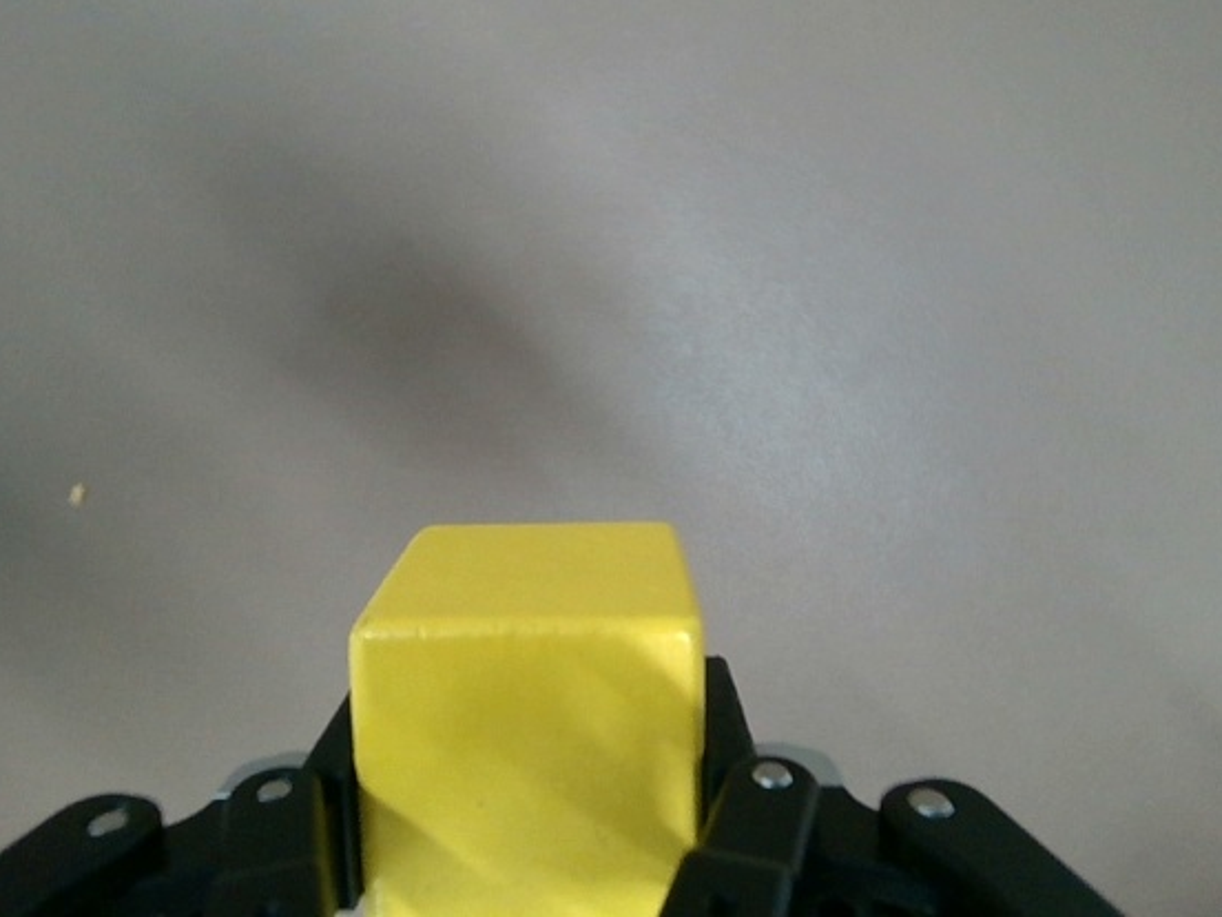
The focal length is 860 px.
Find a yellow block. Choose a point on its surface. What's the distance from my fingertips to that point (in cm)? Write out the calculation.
Where the fingertips would meet: pixel (544, 701), depth ≈ 16.4 cm
Yellow block: pixel (530, 656), depth ≈ 11.9 cm
Ahead = object depth − fingertip depth = 11.9 − 16.4 = -4.5 cm
Right of the fingertips ≈ 0.1 cm
Down from the fingertips ≈ -2.3 cm
Total distance = √(ahead² + right² + down²) = √((-4.5)² + 0.1² + (-2.3)²) = 5.1 cm
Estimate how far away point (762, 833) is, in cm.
10.1
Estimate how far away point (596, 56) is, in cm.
31.8
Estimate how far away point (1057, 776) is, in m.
0.353
